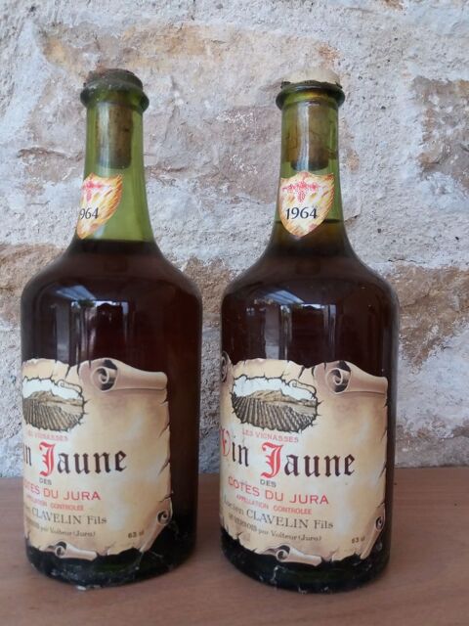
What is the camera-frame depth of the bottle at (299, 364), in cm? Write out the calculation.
Edge pixels: (309, 78), (309, 592)
Real size parallel to the image plane ≈ 26.7 cm
Size in pixels = 592 - 78 = 514 px
Focal length ≈ 510 px
Distance from the camera = focal length · real size / size in pixels = 510 · 26.7 / 514 = 26.5 cm
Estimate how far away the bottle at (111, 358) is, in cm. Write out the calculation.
Edge pixels: (114, 67), (114, 586)
Real size parallel to the image plane ≈ 27.1 cm
Size in pixels = 586 - 67 = 519 px
Distance from the camera = focal length · real size / size in pixels = 510 · 27.1 / 519 = 26.6 cm
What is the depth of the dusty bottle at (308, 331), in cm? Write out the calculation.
Edge pixels: (308, 78), (308, 591)
Real size parallel to the image plane ≈ 26.6 cm
Size in pixels = 591 - 78 = 513 px
Distance from the camera = focal length · real size / size in pixels = 510 · 26.6 / 513 = 26.4 cm
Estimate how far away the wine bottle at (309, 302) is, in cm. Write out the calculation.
Edge pixels: (309, 78), (309, 592)
Real size parallel to the image plane ≈ 26.7 cm
Size in pixels = 592 - 78 = 514 px
Distance from the camera = focal length · real size / size in pixels = 510 · 26.7 / 514 = 26.5 cm
